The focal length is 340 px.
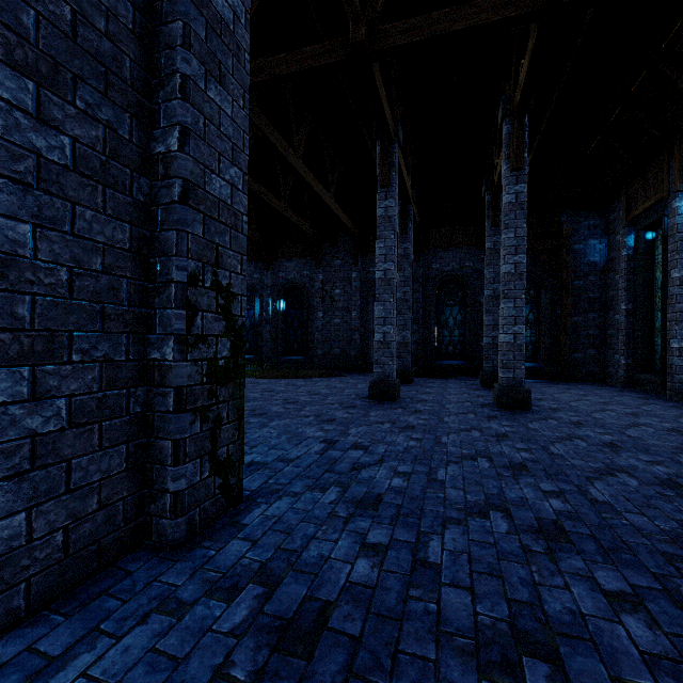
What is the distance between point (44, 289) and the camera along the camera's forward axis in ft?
6.10

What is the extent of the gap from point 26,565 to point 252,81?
803 centimetres

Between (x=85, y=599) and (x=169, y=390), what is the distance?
1.25m

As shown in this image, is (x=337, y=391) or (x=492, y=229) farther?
(x=492, y=229)

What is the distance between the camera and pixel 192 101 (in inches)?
98.3

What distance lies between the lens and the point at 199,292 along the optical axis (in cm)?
258

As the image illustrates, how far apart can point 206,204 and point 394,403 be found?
6724 millimetres

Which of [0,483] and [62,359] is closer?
[0,483]

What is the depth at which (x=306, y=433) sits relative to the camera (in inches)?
219

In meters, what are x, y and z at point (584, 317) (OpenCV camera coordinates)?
(10.00, -0.99, 14.07)

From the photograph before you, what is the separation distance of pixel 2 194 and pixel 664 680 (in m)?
3.84

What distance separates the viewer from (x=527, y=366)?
47.1 feet

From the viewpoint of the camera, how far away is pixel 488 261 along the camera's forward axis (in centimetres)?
1180

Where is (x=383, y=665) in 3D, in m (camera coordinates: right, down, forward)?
(0.20, 1.50, 1.58)

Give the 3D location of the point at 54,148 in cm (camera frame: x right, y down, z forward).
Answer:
(-160, -107, 190)

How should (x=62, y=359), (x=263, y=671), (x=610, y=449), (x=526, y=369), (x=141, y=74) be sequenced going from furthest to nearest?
(x=526, y=369) > (x=610, y=449) > (x=141, y=74) > (x=62, y=359) > (x=263, y=671)

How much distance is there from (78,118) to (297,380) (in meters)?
11.5

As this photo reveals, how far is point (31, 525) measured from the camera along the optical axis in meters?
1.82

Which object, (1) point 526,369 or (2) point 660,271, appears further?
(1) point 526,369

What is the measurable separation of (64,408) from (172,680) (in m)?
1.47

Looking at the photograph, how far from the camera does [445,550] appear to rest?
2.47m

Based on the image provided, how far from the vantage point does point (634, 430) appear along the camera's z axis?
6.05m

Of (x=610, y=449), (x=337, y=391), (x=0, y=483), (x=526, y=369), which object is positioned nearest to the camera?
(x=0, y=483)
